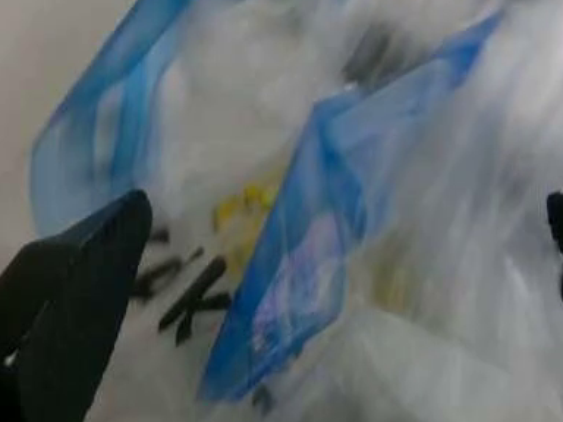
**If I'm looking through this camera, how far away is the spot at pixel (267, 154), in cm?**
Estimated at 29.2cm.

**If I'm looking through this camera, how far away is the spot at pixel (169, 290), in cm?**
Estimated at 30.4cm.

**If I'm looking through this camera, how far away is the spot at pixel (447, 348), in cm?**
Estimated at 22.7cm.

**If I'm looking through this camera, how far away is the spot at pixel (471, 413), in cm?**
Estimated at 21.5cm.

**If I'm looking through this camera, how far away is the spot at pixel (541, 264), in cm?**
Estimated at 21.0cm.

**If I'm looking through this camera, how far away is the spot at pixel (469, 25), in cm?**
Estimated at 23.9cm.

